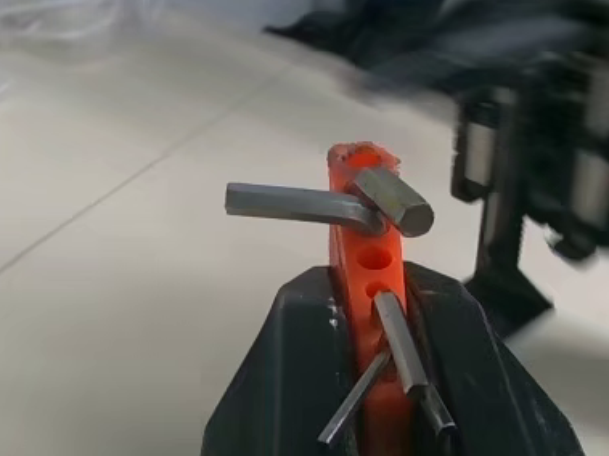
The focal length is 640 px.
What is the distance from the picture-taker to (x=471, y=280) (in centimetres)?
21.5

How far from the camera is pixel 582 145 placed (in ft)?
0.57

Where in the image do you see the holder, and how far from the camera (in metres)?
[363, 278], 0.080 metres

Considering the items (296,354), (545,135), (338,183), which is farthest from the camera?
(545,135)

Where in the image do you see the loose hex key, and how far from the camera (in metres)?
(306, 203), 0.089 metres

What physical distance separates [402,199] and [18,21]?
19.38 inches

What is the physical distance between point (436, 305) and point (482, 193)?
0.415 feet

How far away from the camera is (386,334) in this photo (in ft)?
0.24

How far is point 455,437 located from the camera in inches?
2.38

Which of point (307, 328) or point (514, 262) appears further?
point (514, 262)

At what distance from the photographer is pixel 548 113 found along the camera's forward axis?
0.17 metres

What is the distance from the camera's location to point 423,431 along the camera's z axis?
0.215 feet

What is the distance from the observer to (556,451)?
0.203 ft

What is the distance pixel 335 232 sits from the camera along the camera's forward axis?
0.298ft

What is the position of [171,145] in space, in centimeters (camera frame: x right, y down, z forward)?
(-8.7, -5.4, 41.4)

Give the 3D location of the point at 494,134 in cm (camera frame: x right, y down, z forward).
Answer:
(5.5, -2.7, 18.4)

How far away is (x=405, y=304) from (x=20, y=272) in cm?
25.8

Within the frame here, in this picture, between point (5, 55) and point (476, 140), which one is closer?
point (476, 140)

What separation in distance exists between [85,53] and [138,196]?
0.19m
